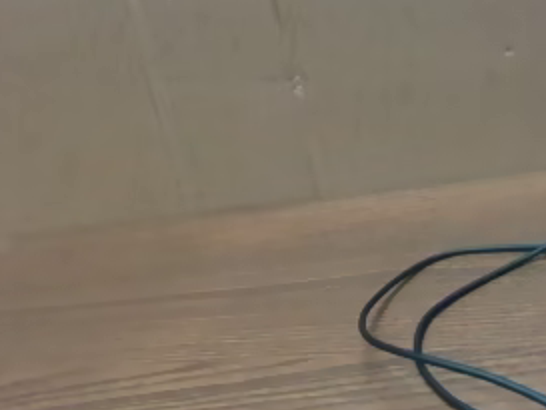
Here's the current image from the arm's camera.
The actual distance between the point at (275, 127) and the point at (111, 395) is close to 12.2 inches.
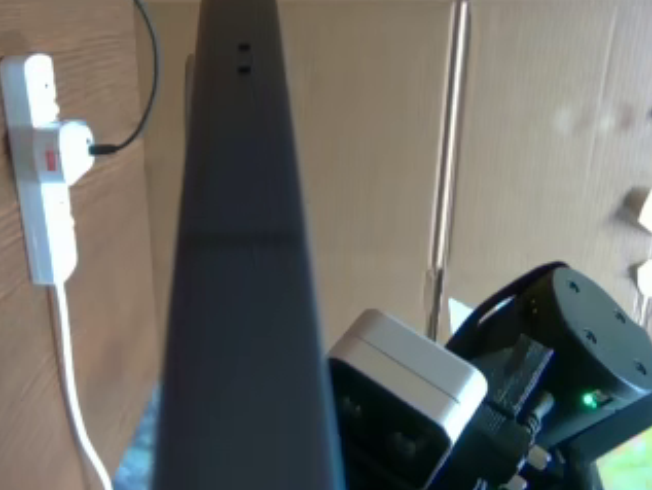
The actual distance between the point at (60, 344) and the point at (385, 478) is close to 20.7 inches.
